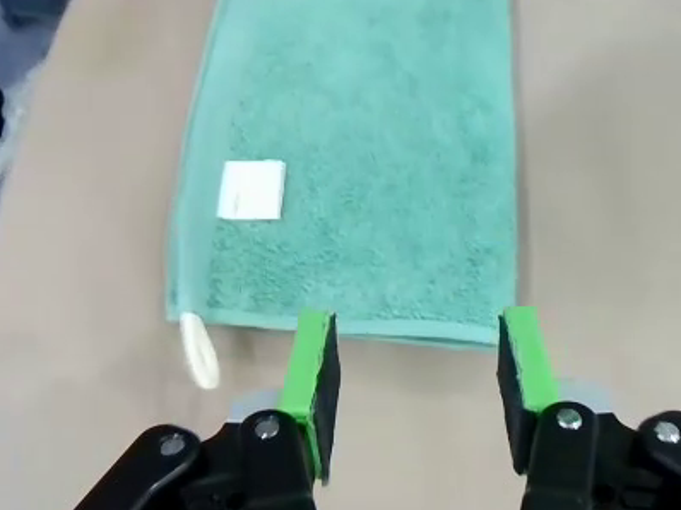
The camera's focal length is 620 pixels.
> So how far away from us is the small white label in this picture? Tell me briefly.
30.1cm, roughly.
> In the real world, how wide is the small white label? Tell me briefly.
Close to 3.2cm.
